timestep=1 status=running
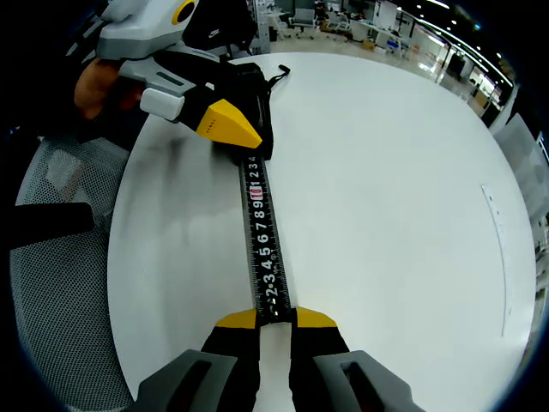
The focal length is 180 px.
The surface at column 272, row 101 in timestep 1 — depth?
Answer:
Somewhere near 221 millimetres.
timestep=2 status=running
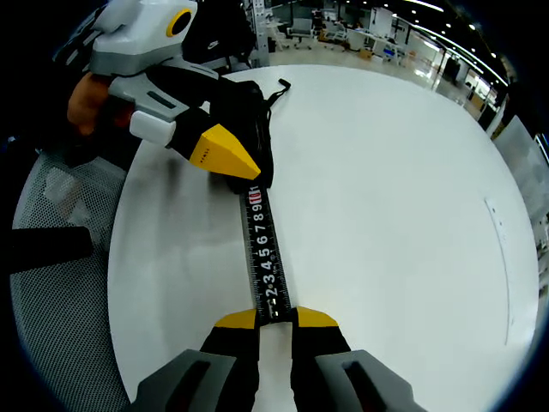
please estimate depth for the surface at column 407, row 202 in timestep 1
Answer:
The surface at column 407, row 202 in timestep 1 sits about 153 millimetres away.
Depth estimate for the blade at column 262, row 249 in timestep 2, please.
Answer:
Approximately 123 millimetres.
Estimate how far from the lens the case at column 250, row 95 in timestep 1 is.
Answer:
I'd say 136 millimetres.
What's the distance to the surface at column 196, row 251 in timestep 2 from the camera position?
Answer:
I'd say 152 millimetres.
